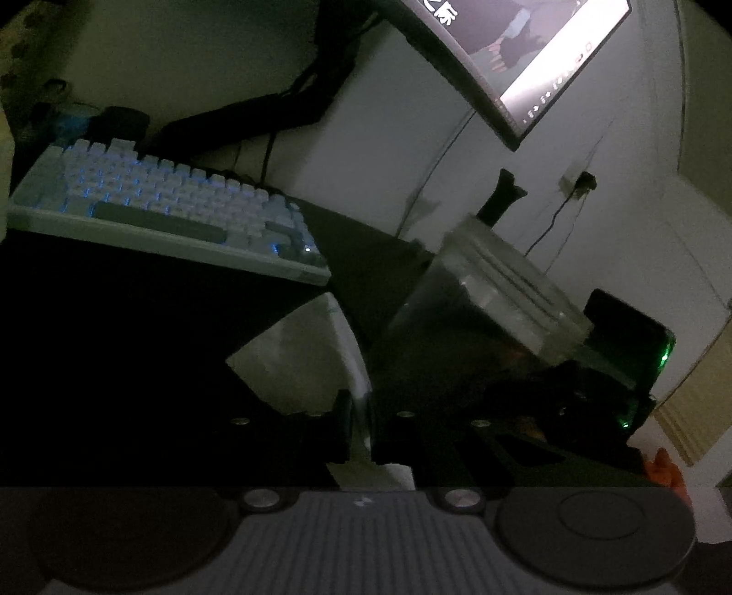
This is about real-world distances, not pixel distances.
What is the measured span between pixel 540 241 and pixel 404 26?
1062 mm

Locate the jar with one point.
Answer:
(494, 298)

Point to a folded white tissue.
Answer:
[302, 362]

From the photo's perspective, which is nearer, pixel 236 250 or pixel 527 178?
pixel 236 250

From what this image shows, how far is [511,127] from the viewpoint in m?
0.345

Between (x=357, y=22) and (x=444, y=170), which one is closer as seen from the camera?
(x=357, y=22)

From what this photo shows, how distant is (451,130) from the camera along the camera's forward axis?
0.607 metres

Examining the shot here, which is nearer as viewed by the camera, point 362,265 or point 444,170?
point 362,265

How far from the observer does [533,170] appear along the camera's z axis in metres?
0.807

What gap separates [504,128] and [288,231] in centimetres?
28.8

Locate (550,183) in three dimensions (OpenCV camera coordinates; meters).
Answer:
(0.584, -0.407, 0.883)

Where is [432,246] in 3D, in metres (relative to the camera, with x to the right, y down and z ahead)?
(0.180, -0.174, 0.844)

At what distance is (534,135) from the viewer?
710 mm

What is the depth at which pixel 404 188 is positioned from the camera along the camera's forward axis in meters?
0.674

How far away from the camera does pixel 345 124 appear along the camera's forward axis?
50.9cm

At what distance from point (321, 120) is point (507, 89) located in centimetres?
30.6

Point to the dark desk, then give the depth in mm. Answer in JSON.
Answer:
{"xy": [115, 348], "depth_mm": 155}

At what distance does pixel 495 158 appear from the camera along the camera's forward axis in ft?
2.351

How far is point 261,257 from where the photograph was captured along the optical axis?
293mm

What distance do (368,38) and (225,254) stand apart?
427 mm
